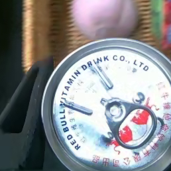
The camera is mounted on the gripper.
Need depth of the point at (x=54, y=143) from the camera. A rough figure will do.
approx. 96 millimeters

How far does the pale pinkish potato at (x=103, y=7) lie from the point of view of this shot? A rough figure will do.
approx. 196 millimeters

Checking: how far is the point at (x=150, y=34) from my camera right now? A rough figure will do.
approx. 251 millimeters

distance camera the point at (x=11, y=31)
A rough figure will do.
approx. 264 millimeters

